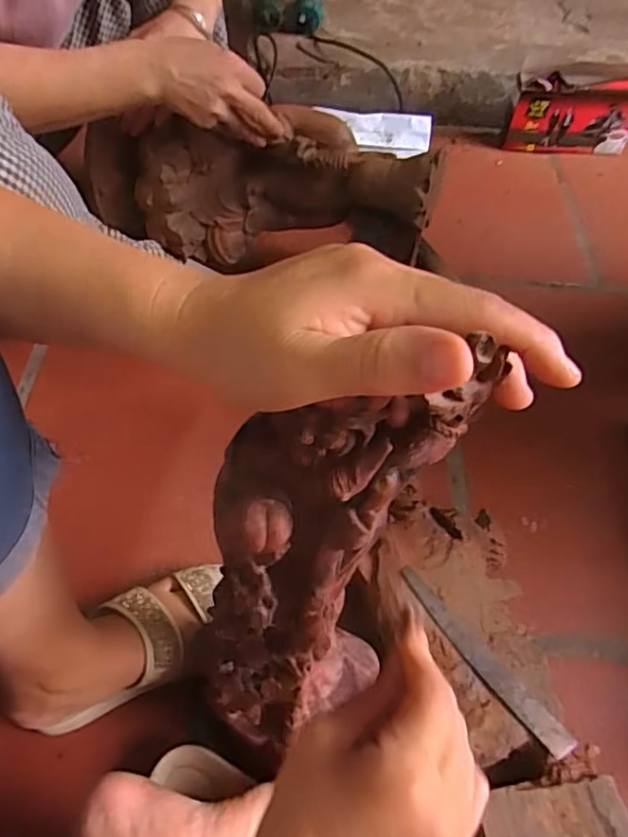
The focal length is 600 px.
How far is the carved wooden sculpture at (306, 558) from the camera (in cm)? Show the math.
Edge pixels: (481, 333), (255, 750)
Physical size ≈ 26.3 cm
Size in the image = √((481 - 255)² + (750 - 333)²) = 474 px
Depth = focal length · physical size / size in the image = 600 · 26.3 / 474 = 33.3 cm
